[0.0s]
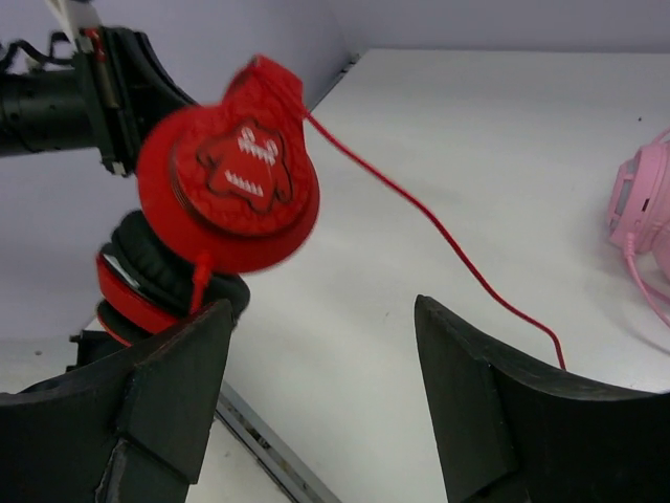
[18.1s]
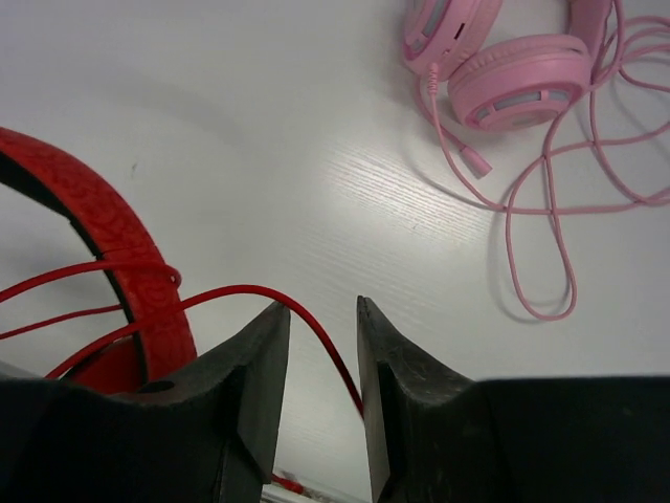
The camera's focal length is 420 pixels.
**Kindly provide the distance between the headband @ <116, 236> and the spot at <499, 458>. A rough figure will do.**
6 inches

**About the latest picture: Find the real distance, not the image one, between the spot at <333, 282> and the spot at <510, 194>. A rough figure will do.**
7 inches

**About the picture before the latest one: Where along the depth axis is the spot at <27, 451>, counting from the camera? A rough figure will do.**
2 inches

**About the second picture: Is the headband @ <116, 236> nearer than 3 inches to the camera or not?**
No

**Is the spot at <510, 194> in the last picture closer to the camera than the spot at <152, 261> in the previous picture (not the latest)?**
No

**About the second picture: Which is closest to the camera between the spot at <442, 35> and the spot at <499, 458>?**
The spot at <499, 458>

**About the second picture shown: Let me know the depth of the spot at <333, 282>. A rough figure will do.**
14 inches

